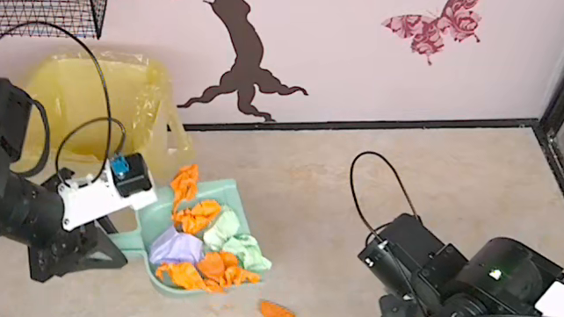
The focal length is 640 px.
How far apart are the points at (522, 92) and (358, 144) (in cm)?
33.6
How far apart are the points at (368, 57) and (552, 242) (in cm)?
45.2
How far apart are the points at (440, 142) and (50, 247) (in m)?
0.843
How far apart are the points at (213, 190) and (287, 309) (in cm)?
30.9
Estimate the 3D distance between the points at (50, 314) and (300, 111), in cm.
60.0
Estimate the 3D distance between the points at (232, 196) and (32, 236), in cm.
25.4
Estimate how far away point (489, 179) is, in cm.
115.7
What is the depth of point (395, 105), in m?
1.251
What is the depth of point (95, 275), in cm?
103.0
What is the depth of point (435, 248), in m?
0.584
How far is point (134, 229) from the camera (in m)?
0.693
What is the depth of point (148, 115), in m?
0.862
